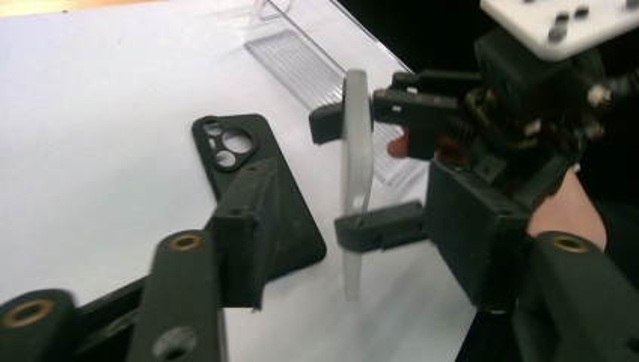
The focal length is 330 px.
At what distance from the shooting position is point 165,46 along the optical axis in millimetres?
352

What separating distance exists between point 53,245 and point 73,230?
0.047 feet

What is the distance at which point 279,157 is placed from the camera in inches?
12.75

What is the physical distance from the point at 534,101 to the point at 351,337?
8.55 inches

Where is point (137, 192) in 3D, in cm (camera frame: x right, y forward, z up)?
(-14.5, 26.0, -0.9)

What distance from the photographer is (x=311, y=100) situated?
39.9 cm

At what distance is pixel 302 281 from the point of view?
0.277 m

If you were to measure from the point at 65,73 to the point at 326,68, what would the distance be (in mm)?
287

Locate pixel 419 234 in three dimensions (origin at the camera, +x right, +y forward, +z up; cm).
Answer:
(4.7, 15.4, -2.5)

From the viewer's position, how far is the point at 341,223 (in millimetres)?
151

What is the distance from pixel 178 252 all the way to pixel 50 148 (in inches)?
10.07

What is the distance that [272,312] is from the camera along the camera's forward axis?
0.832 ft

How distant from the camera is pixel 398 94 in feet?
0.659

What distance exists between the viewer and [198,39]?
14.81 inches

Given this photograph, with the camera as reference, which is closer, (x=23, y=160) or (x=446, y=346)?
(x=23, y=160)

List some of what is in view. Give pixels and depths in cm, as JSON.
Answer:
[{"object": "black phone case", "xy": [291, 211], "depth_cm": 29.6}]

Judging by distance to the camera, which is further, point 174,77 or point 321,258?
point 174,77

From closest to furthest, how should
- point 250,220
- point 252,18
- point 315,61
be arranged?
1. point 250,220
2. point 252,18
3. point 315,61
